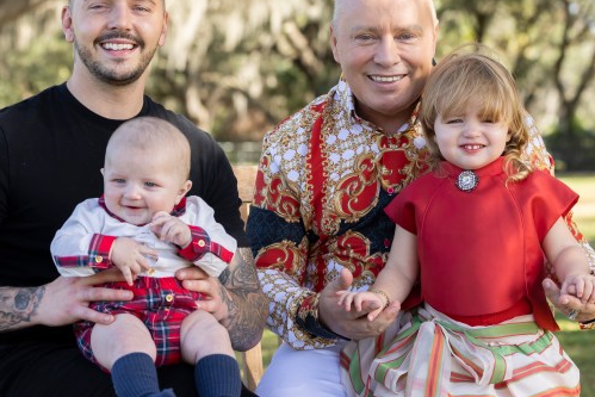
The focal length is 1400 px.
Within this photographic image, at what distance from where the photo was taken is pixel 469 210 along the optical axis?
10.3ft

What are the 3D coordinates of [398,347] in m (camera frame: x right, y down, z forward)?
(0.23, 0.34, 3.17)

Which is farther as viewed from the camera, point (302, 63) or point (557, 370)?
point (302, 63)

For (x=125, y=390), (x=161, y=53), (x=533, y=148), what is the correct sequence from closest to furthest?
1. (x=125, y=390)
2. (x=533, y=148)
3. (x=161, y=53)

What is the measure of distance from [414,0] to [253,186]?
2.58 feet

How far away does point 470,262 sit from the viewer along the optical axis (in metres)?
3.11

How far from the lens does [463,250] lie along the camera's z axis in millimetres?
3112

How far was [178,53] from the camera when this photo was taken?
25.7 meters

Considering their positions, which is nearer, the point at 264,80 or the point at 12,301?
the point at 12,301

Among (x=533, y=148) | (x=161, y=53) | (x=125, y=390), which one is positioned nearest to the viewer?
(x=125, y=390)

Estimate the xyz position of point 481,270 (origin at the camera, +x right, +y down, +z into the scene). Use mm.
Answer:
(405, 158, 3104)

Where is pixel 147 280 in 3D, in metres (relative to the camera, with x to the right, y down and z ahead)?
(-0.32, 0.18, 3.02)

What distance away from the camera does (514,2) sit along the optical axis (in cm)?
3415

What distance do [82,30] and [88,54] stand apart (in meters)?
0.07

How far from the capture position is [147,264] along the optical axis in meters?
2.95

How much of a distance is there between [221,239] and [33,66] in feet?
113

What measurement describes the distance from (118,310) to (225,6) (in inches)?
967

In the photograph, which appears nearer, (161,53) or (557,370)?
(557,370)

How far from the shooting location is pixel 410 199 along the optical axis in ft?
10.5

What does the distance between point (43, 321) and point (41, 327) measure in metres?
0.19

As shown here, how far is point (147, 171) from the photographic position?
9.89 ft

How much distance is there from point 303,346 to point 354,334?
269mm

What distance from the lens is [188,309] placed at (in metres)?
3.07
